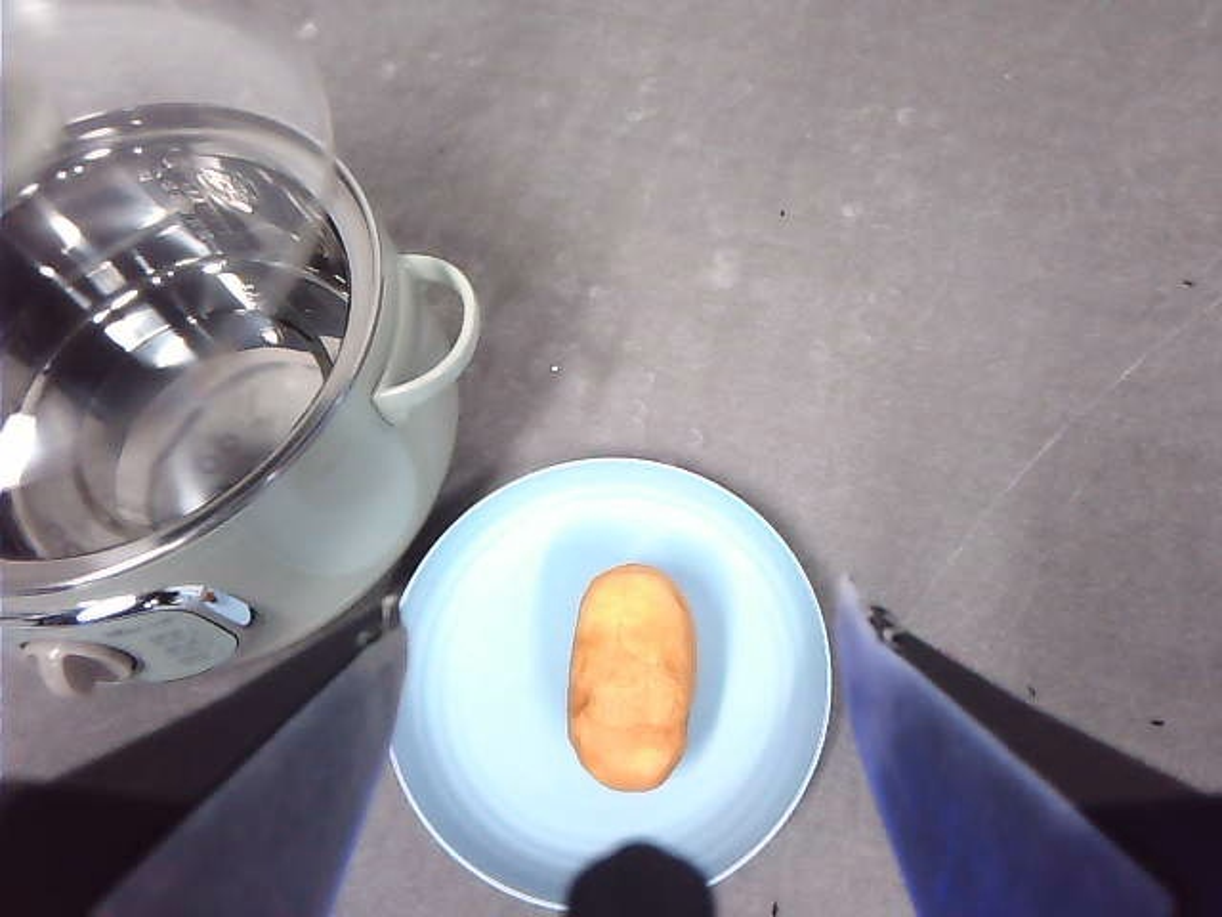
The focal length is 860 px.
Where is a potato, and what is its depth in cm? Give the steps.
Location: (634, 640)
Edge pixels: (622, 790), (641, 565)
Apparent size = √((641 − 622)² + (790 − 565)²) = 226 px
Physical size ≈ 9.0 cm
Depth = focal length × physical size ÷ apparent size = 860 × 9.0 ÷ 226 = 34.2 cm
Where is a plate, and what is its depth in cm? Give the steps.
Location: (493, 778)
Edge pixels: (571, 462), (633, 841)
Apparent size = √((633 − 571)² + (841 − 462)²) = 384 px
Physical size ≈ 17.4 cm
Depth = focal length × physical size ÷ apparent size = 860 × 17.4 ÷ 384 = 39.0 cm
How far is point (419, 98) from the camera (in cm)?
58.4
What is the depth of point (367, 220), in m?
0.368
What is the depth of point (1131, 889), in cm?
7.0
